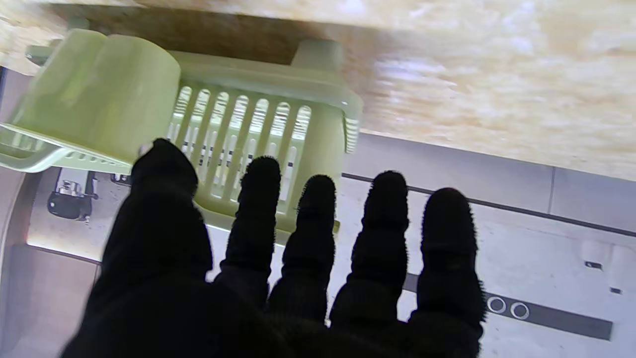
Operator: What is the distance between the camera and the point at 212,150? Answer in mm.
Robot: 255 mm
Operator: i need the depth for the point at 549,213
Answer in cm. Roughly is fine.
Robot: 51 cm
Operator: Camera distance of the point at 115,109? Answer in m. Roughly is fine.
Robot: 0.21 m
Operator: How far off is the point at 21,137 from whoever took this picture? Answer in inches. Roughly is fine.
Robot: 12 in
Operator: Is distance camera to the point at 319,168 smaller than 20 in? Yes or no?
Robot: Yes
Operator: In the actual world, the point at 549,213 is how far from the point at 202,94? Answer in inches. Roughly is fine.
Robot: 25 in
